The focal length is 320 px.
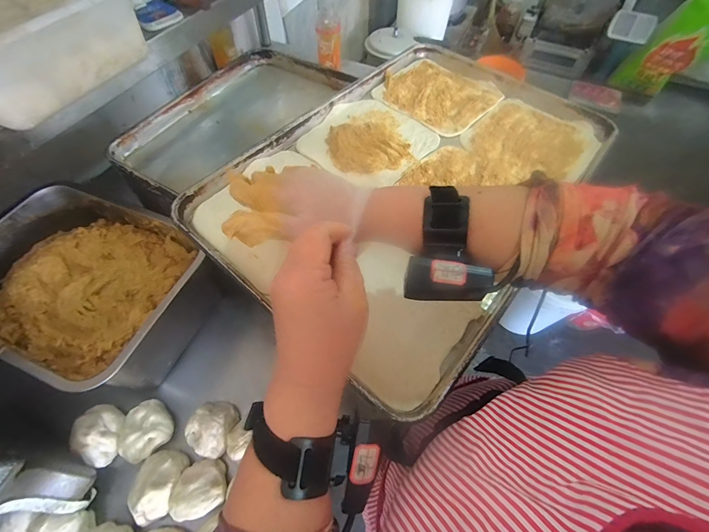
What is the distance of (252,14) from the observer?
1.023m

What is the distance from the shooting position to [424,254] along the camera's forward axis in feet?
0.904

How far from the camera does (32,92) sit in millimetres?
371

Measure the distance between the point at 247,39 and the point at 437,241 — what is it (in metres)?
1.183

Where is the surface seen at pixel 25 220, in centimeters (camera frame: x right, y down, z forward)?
(-56.2, -7.7, 53.8)

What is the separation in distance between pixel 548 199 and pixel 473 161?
275 millimetres

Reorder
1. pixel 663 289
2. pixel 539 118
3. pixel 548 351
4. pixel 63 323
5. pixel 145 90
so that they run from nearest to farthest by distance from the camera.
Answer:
pixel 663 289, pixel 63 323, pixel 539 118, pixel 145 90, pixel 548 351

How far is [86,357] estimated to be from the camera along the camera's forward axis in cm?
42.2

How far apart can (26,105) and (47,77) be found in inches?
1.61

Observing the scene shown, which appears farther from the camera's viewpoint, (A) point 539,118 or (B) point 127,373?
(A) point 539,118

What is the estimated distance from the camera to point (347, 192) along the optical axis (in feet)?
0.915

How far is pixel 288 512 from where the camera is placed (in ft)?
0.643

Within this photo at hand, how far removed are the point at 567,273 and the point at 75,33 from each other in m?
0.592

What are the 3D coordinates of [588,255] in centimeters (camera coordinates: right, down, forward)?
(17.8, -0.8, 23.9)

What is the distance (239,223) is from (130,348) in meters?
0.284

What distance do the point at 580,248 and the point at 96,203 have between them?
70.3cm

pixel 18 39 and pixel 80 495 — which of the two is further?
pixel 80 495

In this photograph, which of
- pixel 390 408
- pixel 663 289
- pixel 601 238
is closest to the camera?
pixel 663 289

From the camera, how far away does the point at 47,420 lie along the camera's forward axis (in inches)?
19.55

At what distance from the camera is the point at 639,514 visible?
148 mm

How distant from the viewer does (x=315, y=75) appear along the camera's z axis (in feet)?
2.129

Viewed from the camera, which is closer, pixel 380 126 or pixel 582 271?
pixel 582 271

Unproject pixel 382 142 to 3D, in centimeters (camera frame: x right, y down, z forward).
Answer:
(4.4, -19.8, 50.3)
